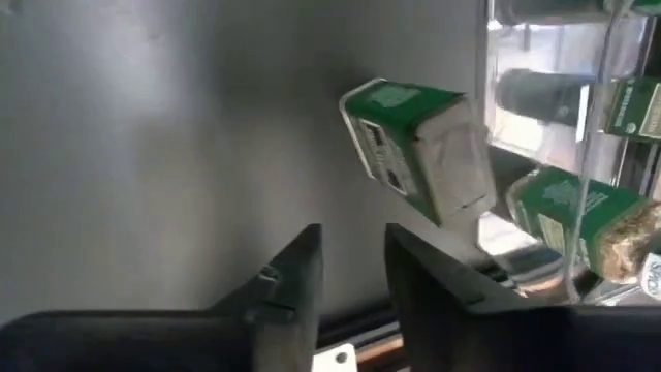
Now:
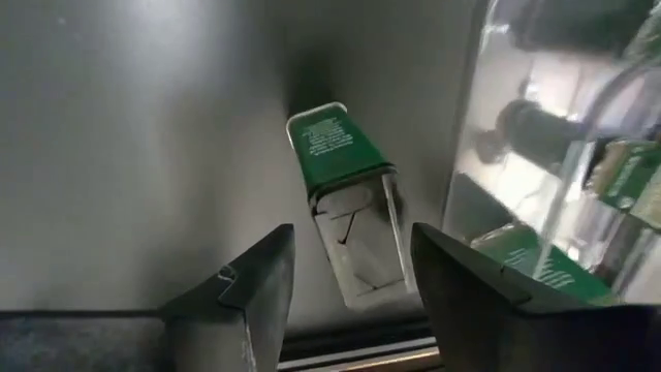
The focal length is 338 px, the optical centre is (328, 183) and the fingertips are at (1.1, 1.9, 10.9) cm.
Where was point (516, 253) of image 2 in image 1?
[551, 188]
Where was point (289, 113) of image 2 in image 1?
[335, 97]
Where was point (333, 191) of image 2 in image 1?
[425, 121]
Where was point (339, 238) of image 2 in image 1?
[434, 159]
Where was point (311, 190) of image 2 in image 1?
[406, 126]
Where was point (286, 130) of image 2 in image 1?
[339, 109]
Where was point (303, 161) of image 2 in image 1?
[377, 118]
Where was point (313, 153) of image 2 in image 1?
[389, 106]
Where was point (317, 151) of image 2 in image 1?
[392, 104]
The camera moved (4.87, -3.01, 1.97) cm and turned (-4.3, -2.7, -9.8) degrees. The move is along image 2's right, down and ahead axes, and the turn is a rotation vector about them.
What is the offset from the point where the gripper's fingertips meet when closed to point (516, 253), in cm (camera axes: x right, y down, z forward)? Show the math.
Same point in image 1: (551, 188)
Lens distortion: small
Corrected for the turn = (551, 188) rotated by (4.3, 2.7, 9.8) degrees = (572, 203)
Parallax in x = 572 − 516 = 56 px
Pixels from centre = 572 − 328 = 244 px
Depth = (focal length × move right − pixels from centre × move ahead) ÷ parallax = (338 × 4.87 − 244 × 1.97) ÷ 56 = (1646.06 − 480.68) ÷ 56 = 1165.38 ÷ 56 = 20.8 cm
Right of the camera ≈ 11.7 cm
Down from the camera ≈ 4.4 cm
Offset = (right, down, depth) − fingertips = (11.7, 4.4, 20.8) − (1.1, 1.9, 10.9) = (10.6, 2.5, 9.9) cm
If I closed now, would that point be between the fingertips? no
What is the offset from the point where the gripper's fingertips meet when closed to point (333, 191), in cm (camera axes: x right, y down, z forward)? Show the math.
Same point in image 1: (425, 121)
Lens distortion: small
Corrected for the turn = (425, 121) rotated by (4.3, 2.7, 9.8) degrees = (456, 113)
Parallax in x = 456 − 333 = 123 px
Pixels from centre = 456 − 328 = 128 px
Depth = (focal length × move right − pixels from centre × move ahead) ÷ parallax = (338 × 4.87 − 128 × 1.97) ÷ 123 = (1646.06 − 252.16) ÷ 123 = 1393.9 ÷ 123 = 11.3 cm
Right of the camera = (x − centre x) × depth ÷ focal length = (333 − 328) × 11.3 ÷ 338 = 0.2 cm
Down from the camera = (y − centre y) × depth ÷ focal length = (191 − 183) × 11.3 ÷ 338 = 0.3 cm
Offset = (right, down, depth) − fingertips = (0.2, 0.3, 11.3) − (1.1, 1.9, 10.9) = (-0.9, -1.6, 0.4) cm
If I closed now, would that point be between the fingertips? maybe
